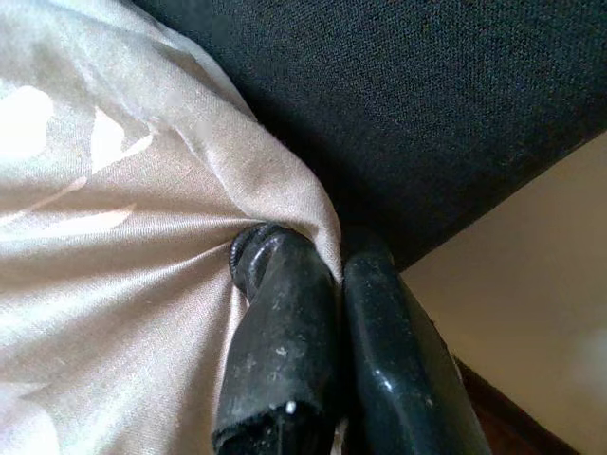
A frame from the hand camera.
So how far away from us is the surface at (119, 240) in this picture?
9.6 centimetres.
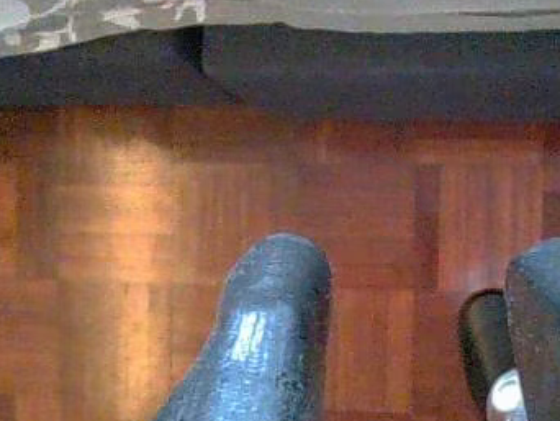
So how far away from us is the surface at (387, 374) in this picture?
69.7 centimetres.
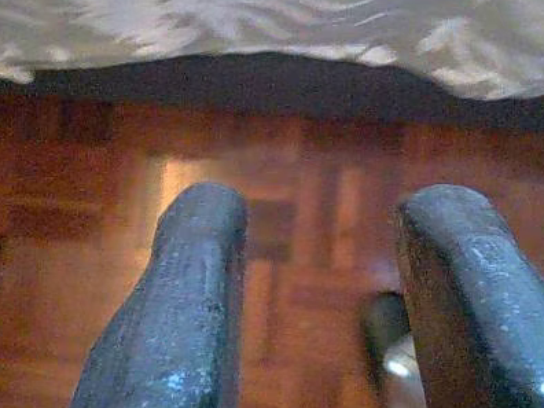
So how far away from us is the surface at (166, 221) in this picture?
8.8 centimetres.
